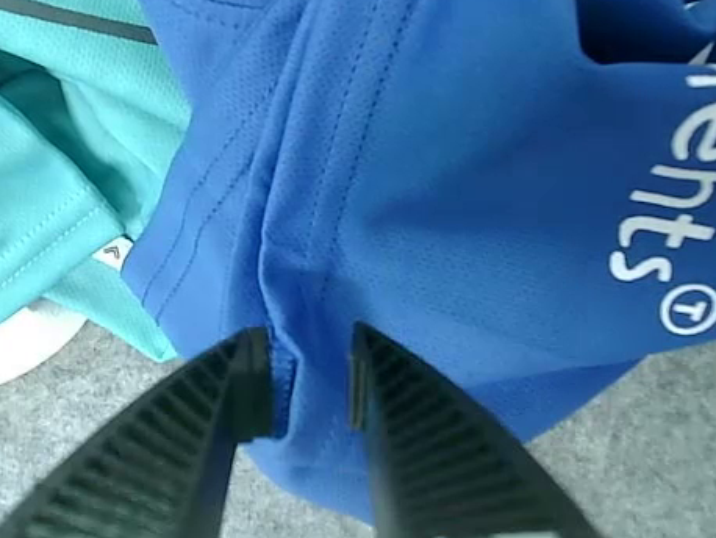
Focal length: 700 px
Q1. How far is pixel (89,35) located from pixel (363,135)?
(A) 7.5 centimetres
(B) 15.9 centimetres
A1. A

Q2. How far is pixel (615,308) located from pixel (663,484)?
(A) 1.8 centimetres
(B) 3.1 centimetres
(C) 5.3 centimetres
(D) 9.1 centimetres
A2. D

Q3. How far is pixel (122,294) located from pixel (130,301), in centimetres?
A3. 0.3 centimetres.

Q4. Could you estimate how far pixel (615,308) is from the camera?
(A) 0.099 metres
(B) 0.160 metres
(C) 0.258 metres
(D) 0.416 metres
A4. B

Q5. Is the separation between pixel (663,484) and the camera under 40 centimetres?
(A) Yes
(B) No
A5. A

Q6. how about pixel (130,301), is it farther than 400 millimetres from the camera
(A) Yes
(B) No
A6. B

